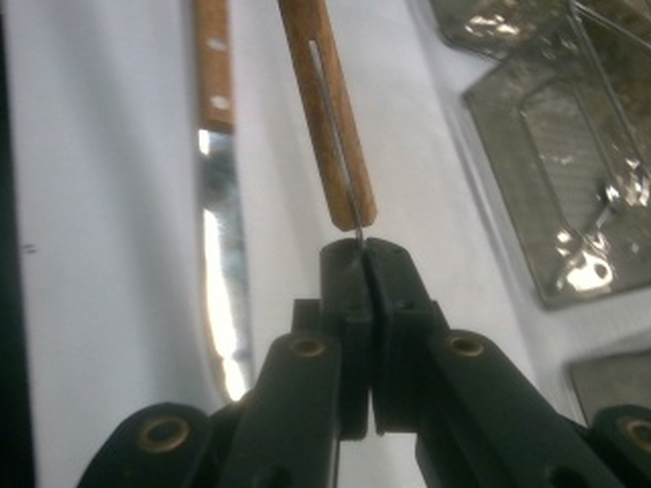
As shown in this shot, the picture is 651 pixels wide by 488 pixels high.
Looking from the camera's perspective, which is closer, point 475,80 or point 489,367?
point 489,367

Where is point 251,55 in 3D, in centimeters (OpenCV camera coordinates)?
(-3.4, -8.6, 20.1)

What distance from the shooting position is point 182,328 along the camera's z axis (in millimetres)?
141

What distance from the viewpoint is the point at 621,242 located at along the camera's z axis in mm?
216

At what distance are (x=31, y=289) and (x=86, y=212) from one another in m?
0.03

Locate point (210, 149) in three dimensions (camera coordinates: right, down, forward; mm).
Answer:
(-43, -36, 166)

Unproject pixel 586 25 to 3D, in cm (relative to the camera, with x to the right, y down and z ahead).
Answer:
(14.9, -12.5, 25.3)

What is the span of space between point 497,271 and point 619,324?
0.12m

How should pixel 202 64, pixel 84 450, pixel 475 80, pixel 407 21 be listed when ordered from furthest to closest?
pixel 475 80 → pixel 407 21 → pixel 202 64 → pixel 84 450

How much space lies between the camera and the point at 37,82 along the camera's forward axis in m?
0.14

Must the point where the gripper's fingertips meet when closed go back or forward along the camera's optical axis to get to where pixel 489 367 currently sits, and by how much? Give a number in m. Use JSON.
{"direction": "back", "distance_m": 0.047}

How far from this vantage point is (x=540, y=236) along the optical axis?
9.84 inches

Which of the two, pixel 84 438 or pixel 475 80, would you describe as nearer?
pixel 84 438

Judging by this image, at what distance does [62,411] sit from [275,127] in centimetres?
13.2

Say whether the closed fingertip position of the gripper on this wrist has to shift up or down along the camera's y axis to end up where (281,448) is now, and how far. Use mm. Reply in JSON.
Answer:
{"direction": "down", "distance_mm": 17}

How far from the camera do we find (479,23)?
0.956 ft

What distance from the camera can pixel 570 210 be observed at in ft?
0.77

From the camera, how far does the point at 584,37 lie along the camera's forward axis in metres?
0.22

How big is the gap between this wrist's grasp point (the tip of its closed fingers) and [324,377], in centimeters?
5.1

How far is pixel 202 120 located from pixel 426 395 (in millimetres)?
134

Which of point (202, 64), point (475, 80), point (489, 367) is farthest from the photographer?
point (475, 80)

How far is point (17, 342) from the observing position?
0.12 m

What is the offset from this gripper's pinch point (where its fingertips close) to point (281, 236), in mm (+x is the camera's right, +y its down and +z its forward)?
(-25, -9, 62)

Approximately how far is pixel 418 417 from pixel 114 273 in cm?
10.3

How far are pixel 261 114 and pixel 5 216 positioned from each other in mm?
103

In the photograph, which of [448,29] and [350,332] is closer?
[350,332]

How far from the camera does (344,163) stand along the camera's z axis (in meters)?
0.10
